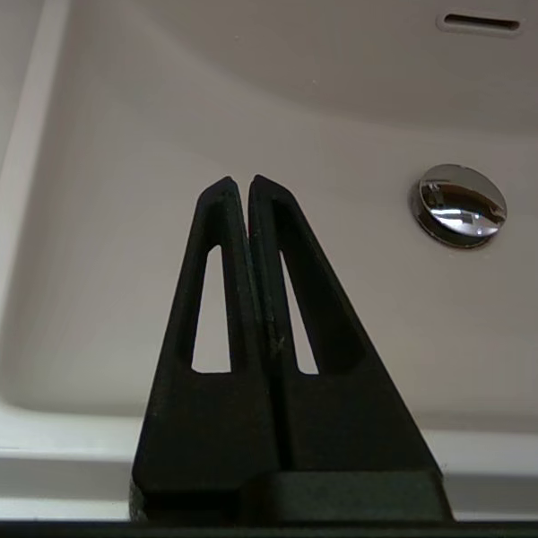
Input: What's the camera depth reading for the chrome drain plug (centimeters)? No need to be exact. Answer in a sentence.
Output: The z-distance from the camera to the chrome drain plug is 44 centimetres.
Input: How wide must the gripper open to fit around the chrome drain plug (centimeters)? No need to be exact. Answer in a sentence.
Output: The width across the chrome drain plug works out to 7 centimetres.
